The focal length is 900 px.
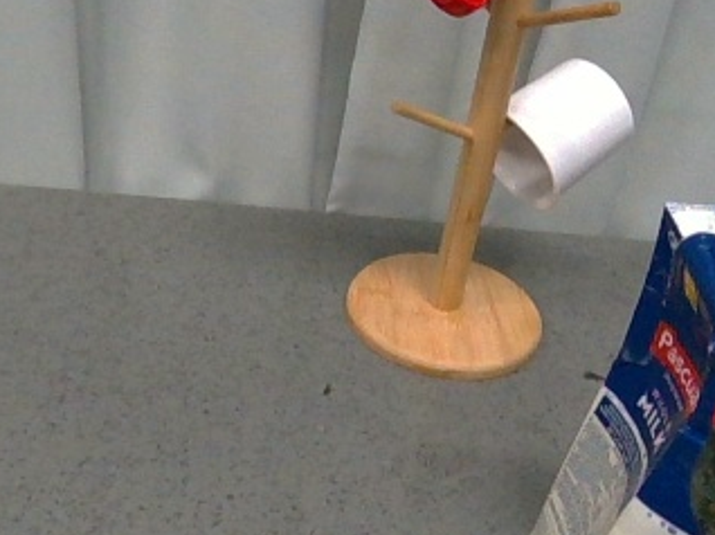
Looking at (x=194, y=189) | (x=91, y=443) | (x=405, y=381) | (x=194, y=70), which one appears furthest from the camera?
(x=194, y=189)

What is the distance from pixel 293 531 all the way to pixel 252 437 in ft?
0.23

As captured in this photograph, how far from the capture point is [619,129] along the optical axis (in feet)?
1.84

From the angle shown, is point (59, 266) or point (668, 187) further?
point (668, 187)

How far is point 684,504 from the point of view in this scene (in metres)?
0.33

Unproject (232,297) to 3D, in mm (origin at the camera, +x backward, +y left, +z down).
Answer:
(-612, 86, 21)

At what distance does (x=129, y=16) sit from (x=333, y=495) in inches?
15.16

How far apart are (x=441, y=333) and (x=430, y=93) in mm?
189

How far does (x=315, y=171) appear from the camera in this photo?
722mm

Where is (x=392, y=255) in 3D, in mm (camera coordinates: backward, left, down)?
(-685, -25, -9)

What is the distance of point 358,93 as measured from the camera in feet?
2.19

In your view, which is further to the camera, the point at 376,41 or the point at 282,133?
the point at 282,133

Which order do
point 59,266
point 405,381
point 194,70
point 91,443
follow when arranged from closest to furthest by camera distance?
point 91,443 < point 405,381 < point 59,266 < point 194,70

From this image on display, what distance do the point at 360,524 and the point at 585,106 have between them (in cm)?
27.4

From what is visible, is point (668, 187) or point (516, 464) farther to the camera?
point (668, 187)

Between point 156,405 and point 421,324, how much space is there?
0.18 metres

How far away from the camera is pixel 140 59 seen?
2.185 feet

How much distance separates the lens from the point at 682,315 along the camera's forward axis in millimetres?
347

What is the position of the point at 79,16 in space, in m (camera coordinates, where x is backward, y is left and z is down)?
(-0.648, 0.205, -0.186)

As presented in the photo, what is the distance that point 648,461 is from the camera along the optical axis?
364 millimetres

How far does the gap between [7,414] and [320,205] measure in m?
0.33

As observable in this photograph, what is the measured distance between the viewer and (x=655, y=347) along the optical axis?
0.37m

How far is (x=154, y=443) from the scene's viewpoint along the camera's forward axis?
0.48 m
